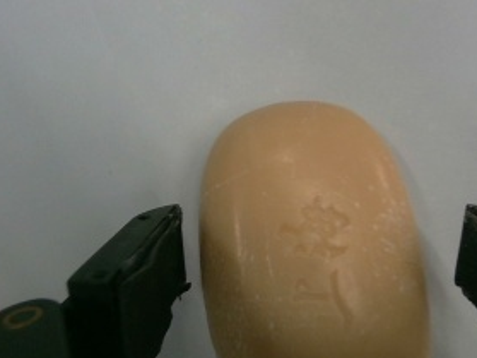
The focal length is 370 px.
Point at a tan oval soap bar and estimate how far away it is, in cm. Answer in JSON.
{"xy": [312, 268], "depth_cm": 7.7}
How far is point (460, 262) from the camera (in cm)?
9.3
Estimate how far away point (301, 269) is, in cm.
7.7
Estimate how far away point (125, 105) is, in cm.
11.9
